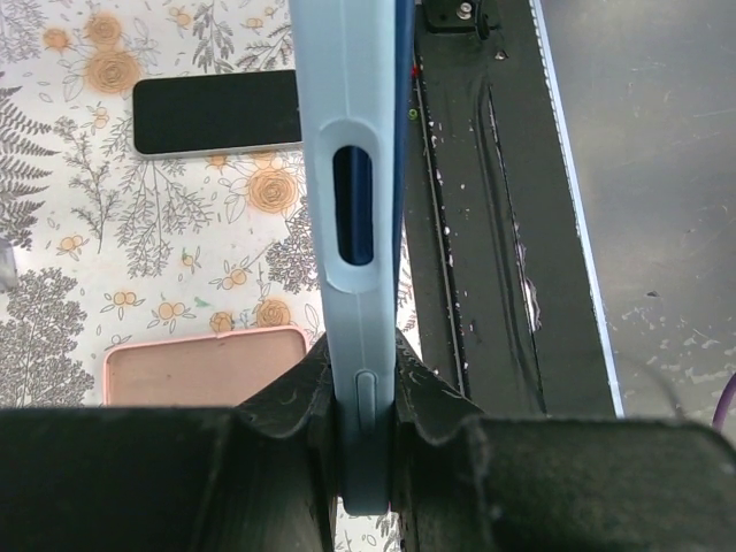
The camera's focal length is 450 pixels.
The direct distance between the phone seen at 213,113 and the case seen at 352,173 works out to 357 millimeters.
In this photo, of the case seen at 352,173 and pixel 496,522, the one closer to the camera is pixel 496,522.
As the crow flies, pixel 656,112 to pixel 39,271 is 558 millimeters.
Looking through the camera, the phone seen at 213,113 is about 373 millimeters away.
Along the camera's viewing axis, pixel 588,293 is 382 millimeters out.
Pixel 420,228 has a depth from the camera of 384 millimeters.
